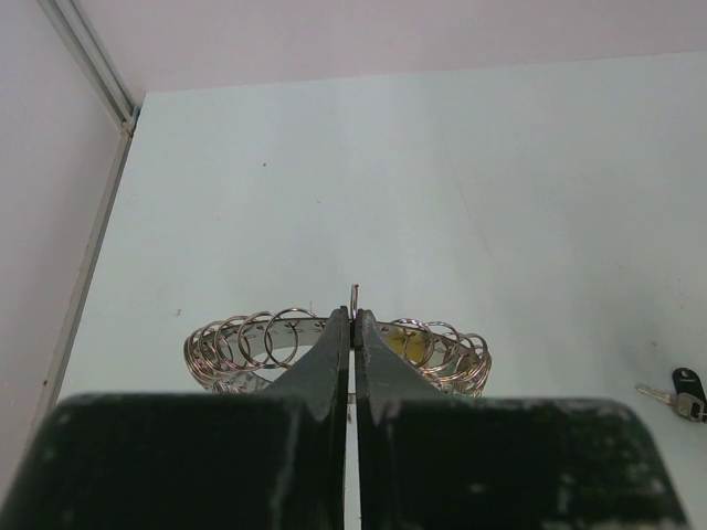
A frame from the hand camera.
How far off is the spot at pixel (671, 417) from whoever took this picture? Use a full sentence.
The spot at pixel (671, 417) lies at roughly 37.8 cm from the camera.
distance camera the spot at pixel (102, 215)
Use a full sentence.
Measured from the camera, the spot at pixel (102, 215) is 55.2 cm away.
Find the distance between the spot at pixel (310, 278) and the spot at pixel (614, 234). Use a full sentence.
In the real scene, the spot at pixel (310, 278) and the spot at pixel (614, 234) are separated by 34.4 cm, point to point.
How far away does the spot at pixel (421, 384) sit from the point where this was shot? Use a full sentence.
Measured from the camera, the spot at pixel (421, 384) is 8.5 cm away.
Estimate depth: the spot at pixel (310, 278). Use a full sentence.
Measured from the camera, the spot at pixel (310, 278) is 46.0 cm away.
